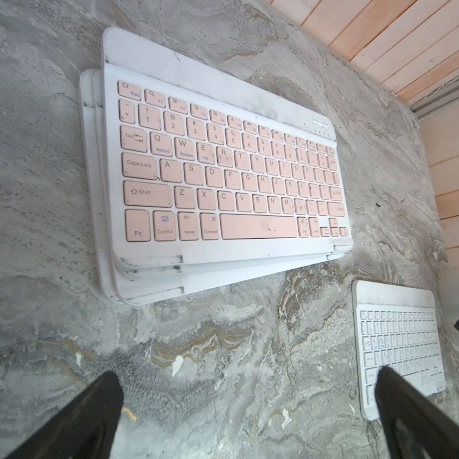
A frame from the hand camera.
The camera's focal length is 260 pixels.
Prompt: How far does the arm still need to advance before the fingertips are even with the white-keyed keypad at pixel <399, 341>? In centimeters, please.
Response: 19.3

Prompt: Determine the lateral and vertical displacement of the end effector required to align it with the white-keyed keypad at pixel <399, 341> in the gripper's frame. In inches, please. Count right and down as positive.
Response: 8.3, 7.8

